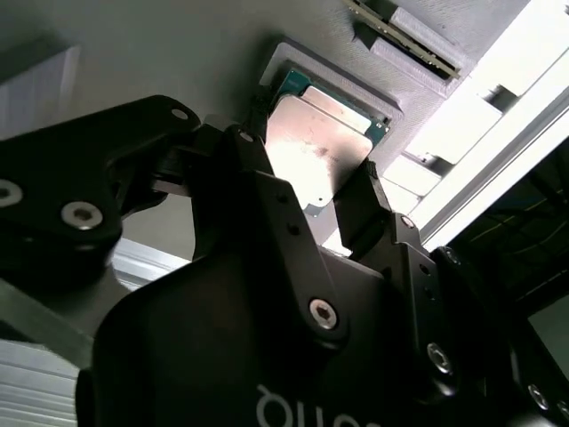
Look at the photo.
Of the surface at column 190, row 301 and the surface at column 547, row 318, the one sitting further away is the surface at column 547, row 318.
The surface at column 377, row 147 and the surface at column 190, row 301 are 122 mm apart.
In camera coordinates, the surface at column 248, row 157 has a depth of 104 mm.
